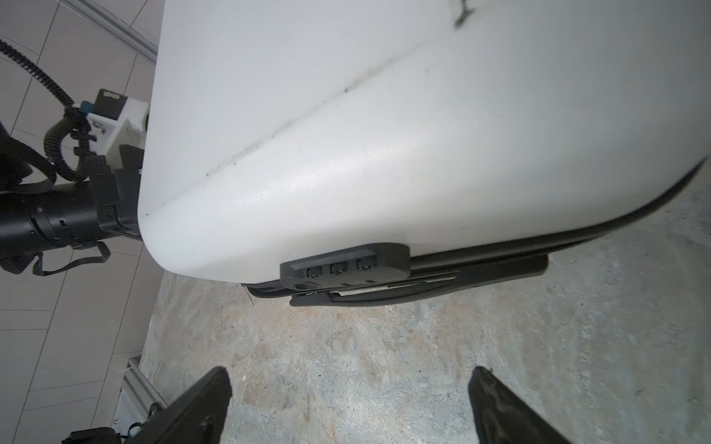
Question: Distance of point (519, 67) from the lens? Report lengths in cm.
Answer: Roughly 6.0 cm from the viewpoint.

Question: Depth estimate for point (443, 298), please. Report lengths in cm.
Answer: It's about 25.0 cm away.

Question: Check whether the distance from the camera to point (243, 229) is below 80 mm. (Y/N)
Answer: N

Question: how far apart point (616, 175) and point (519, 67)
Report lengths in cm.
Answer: My estimate is 4.5 cm.

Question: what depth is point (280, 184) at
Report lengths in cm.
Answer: About 9.7 cm from the camera.

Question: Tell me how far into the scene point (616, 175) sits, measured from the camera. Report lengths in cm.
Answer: The camera is 7.3 cm from point (616, 175).

